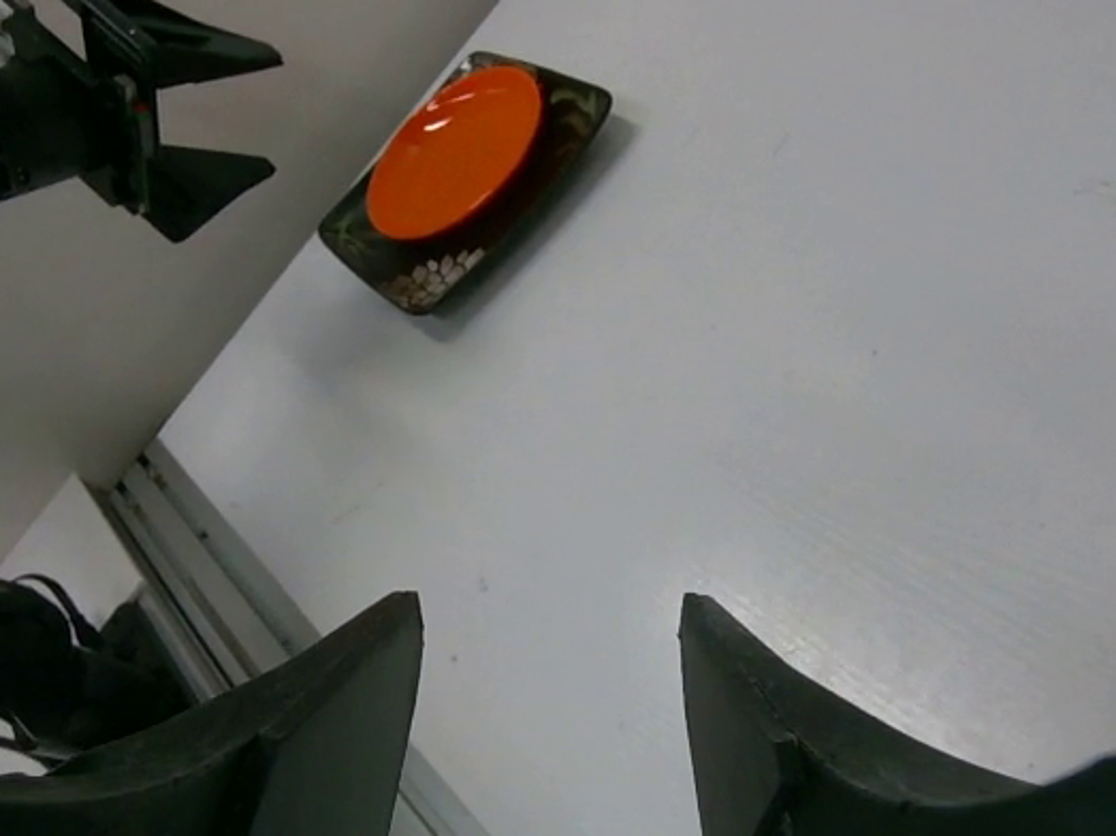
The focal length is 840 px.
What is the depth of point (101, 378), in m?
0.69
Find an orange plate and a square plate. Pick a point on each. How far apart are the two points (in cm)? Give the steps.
Orange plate: pixel (459, 150), depth ≈ 59.8 cm
Square plate: pixel (412, 276), depth ≈ 56.7 cm
Gap in the image plane ≈ 10.3 cm
Depth gap = 59.8 − 56.7 = 3.1 cm
Total distance = √(gap in the image plane² + depth gap²) = √(10.3² + 3.1²) = 10.8 cm
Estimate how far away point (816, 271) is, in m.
0.42
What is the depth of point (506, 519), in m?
0.45
